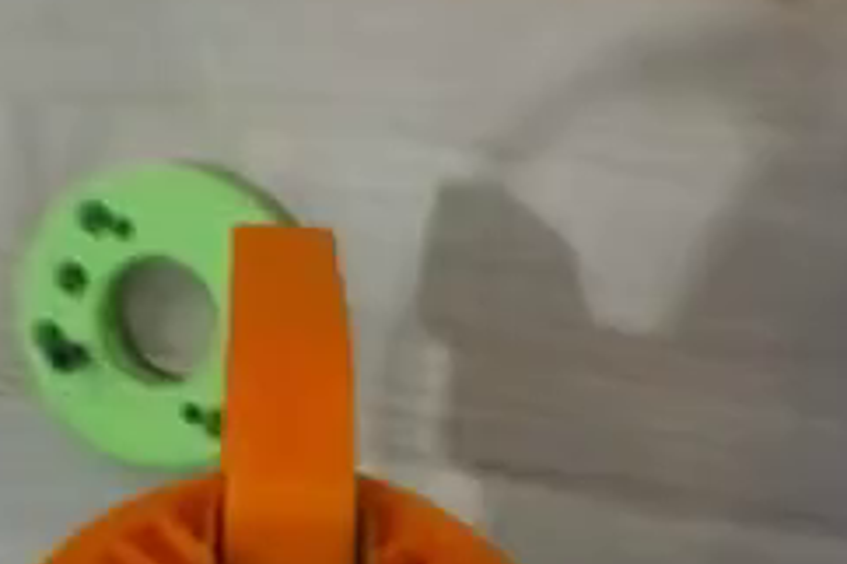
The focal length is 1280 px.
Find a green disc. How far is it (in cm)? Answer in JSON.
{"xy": [145, 215], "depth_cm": 36.9}
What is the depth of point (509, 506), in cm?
37.9
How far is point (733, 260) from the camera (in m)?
0.351
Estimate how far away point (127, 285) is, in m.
0.392
